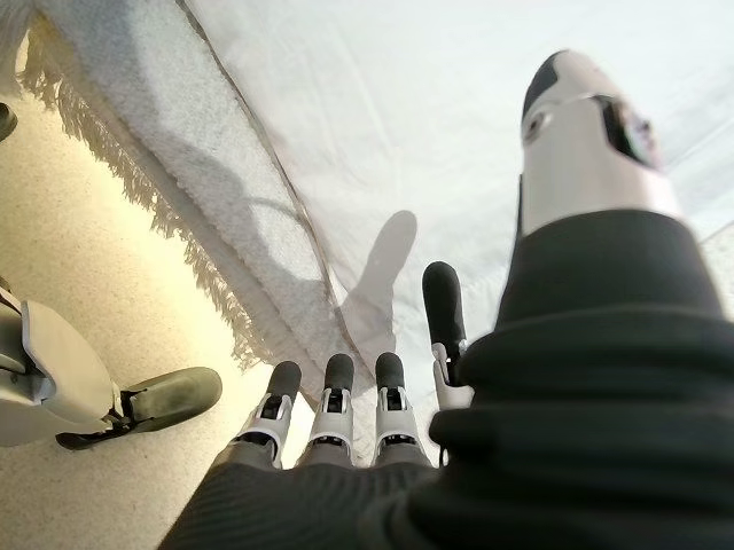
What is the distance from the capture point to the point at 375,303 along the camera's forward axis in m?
0.22

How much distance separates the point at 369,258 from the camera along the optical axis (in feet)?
0.72

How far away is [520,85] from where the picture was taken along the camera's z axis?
0.597 feet

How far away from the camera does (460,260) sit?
8.17 inches

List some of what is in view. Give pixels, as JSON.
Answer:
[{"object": "white sheet", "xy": [436, 127]}]
